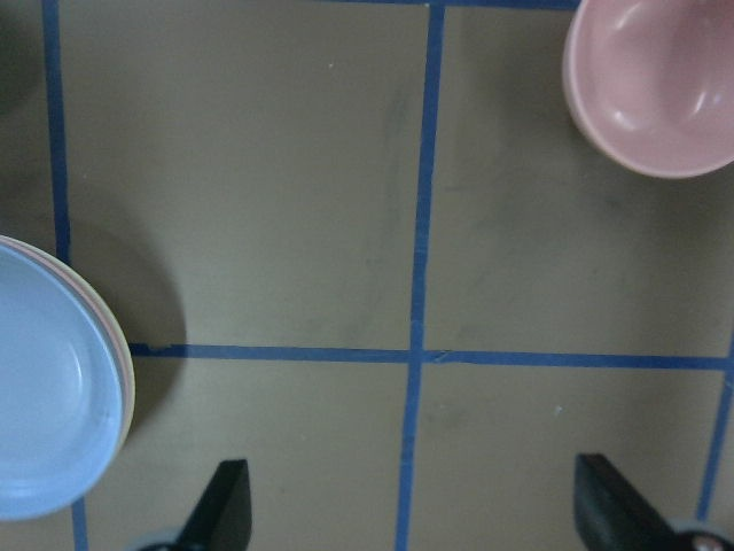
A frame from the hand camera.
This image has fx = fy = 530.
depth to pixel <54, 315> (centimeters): 36.0
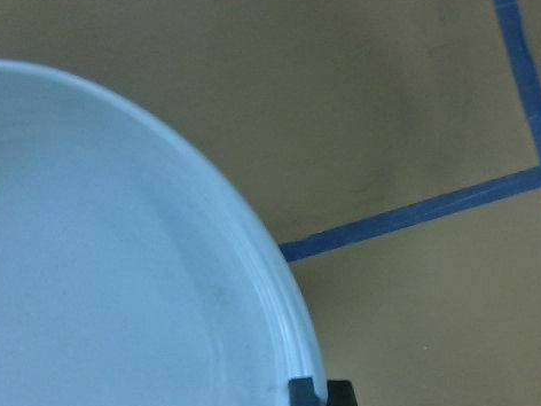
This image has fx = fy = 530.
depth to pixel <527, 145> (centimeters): 23.9
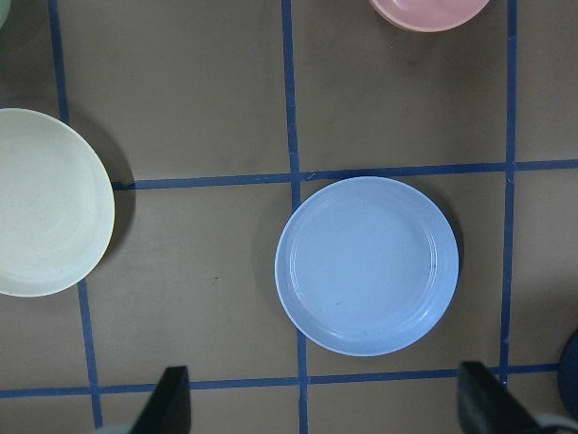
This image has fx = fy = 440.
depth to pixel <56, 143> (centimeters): 46.6
